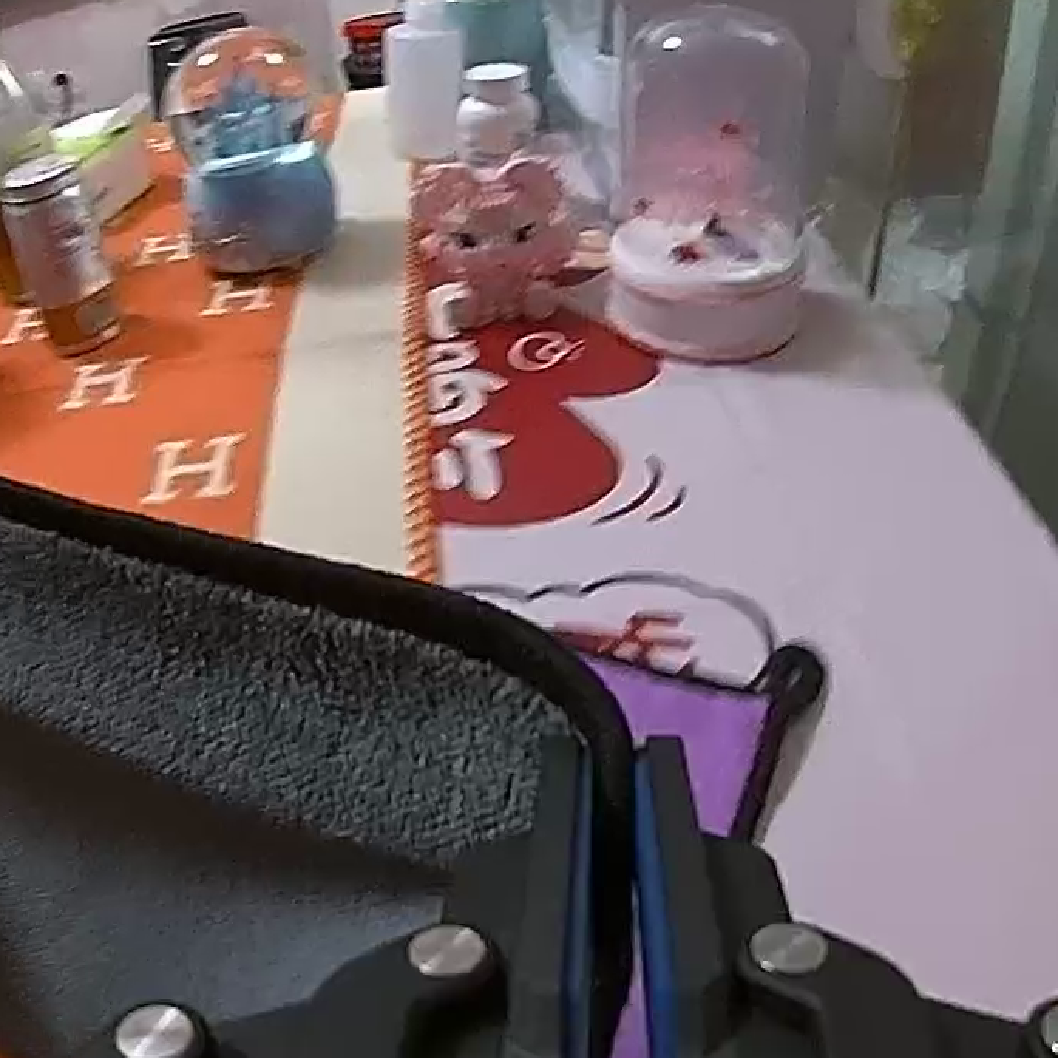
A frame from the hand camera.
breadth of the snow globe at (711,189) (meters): 0.096
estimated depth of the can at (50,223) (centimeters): 44.4
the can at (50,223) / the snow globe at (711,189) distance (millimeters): 364
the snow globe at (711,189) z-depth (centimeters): 45.8
